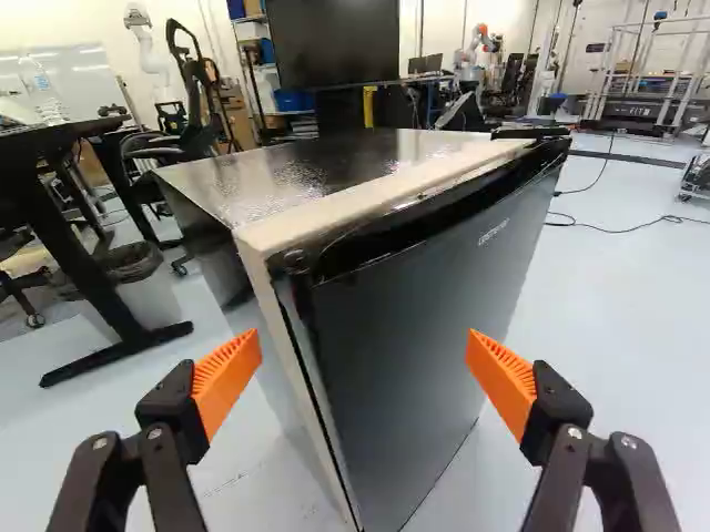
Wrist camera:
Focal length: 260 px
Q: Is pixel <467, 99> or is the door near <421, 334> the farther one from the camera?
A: pixel <467, 99>
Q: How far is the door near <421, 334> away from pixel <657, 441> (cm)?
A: 102.1 centimeters
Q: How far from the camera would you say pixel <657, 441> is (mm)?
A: 740 millimeters
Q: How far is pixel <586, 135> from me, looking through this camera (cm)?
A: 442.2 centimeters
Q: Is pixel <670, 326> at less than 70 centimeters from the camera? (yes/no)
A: no
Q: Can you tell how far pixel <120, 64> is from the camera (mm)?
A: 3261 millimeters
